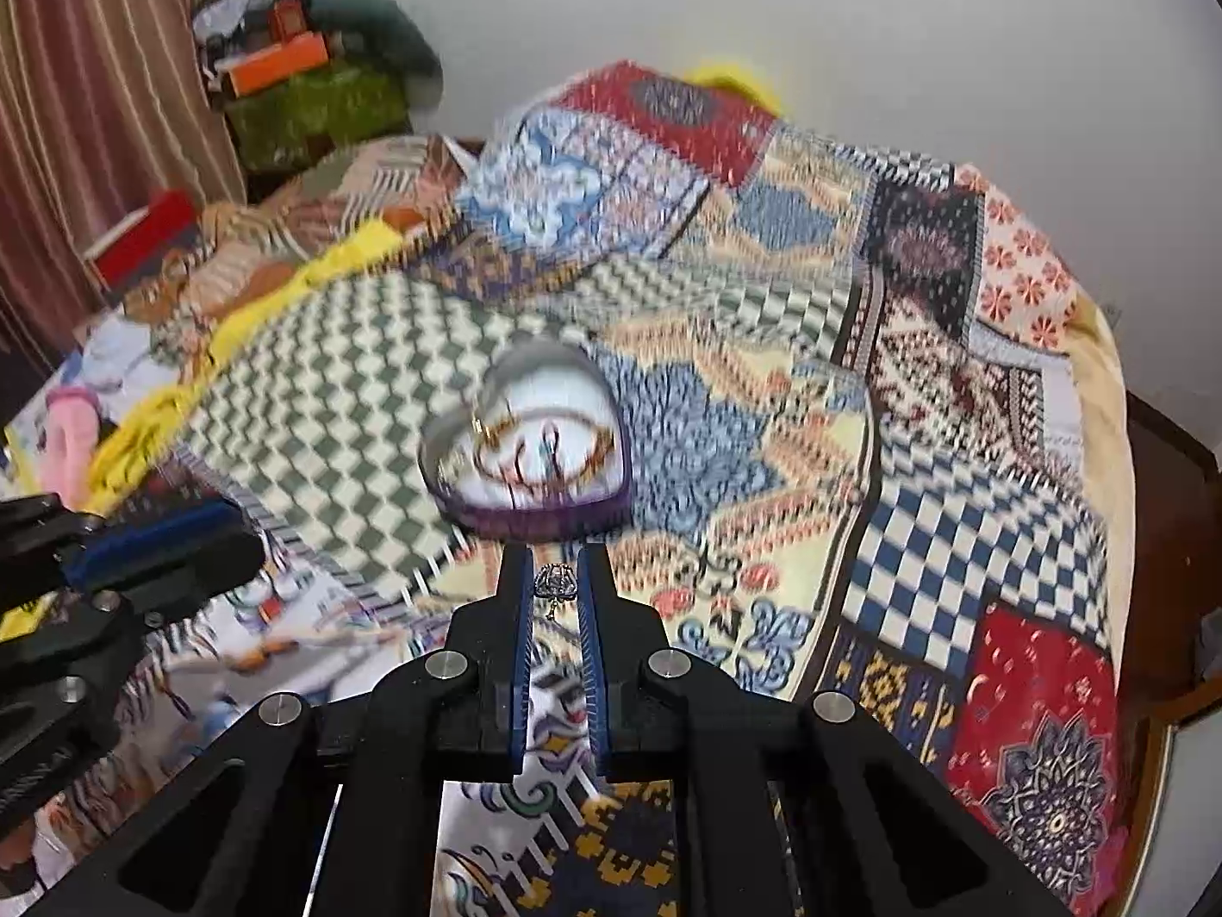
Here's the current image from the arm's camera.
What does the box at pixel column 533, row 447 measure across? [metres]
0.096 m

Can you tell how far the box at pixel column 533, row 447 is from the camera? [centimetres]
24.7 cm

